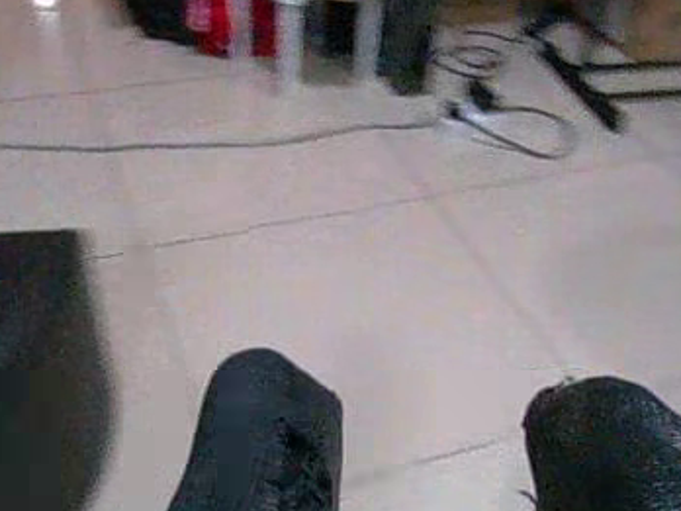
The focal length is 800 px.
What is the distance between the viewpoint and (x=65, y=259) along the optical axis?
867mm

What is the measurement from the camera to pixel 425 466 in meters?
1.018

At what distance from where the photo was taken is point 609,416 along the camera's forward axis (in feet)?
0.259

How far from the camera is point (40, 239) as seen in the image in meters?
0.879

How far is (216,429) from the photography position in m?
0.079

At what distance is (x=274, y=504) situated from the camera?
66 mm

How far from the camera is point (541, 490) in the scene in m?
0.081

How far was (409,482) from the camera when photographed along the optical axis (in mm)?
998

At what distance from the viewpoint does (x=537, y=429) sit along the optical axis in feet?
0.280

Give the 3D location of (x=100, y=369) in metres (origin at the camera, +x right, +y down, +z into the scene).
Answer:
(-0.286, 0.137, 0.950)
